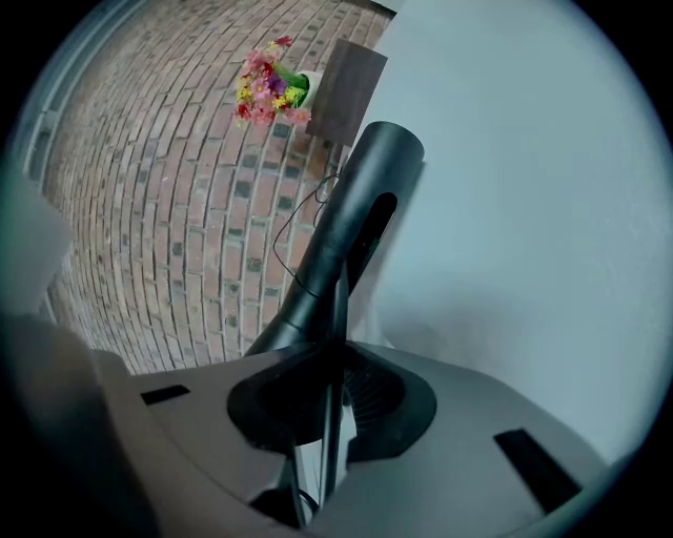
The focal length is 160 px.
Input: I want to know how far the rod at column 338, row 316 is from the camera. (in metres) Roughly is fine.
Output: That's 0.11 metres.
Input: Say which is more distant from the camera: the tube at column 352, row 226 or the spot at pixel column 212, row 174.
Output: The spot at pixel column 212, row 174 is the more distant one.
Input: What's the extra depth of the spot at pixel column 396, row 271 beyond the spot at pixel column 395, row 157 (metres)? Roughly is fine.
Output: Close to 0.03 metres.
